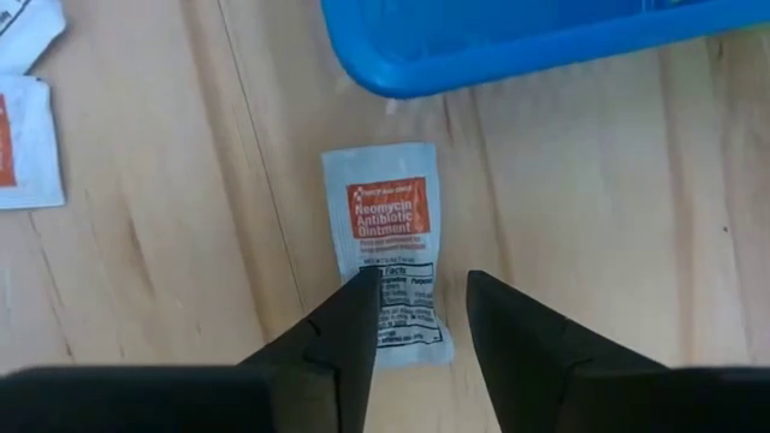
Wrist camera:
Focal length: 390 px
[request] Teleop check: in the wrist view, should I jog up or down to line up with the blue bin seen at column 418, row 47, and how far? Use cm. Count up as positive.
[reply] 6
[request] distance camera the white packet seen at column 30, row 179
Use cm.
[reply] 8
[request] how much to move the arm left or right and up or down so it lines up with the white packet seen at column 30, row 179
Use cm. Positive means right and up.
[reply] (-8, 4)
